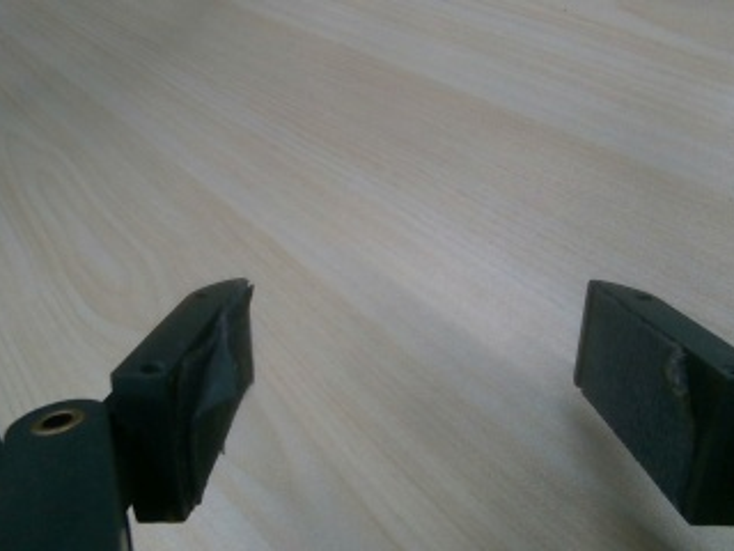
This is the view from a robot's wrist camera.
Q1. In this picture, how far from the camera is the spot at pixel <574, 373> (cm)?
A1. around 12.1 centimetres

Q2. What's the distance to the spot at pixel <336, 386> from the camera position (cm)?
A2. around 14.2 centimetres

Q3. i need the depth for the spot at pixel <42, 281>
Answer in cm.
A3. around 20.3 centimetres

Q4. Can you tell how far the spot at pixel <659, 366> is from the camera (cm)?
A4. around 7.5 centimetres

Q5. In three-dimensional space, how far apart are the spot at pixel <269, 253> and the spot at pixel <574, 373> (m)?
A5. around 0.102 metres

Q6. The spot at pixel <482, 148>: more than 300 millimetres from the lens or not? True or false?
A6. false

